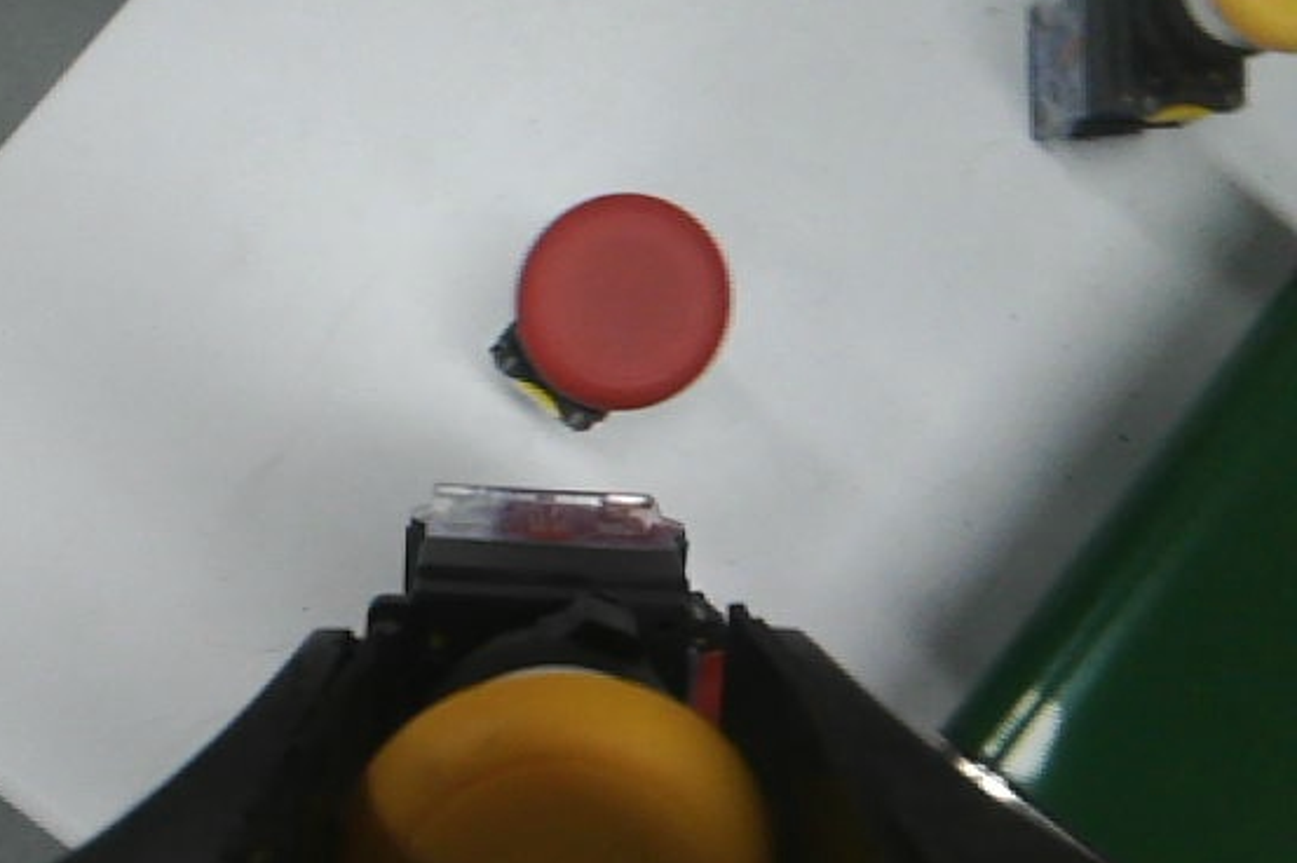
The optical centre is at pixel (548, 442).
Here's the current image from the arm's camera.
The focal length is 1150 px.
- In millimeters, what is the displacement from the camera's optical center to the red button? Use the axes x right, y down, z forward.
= [13, -22, 198]
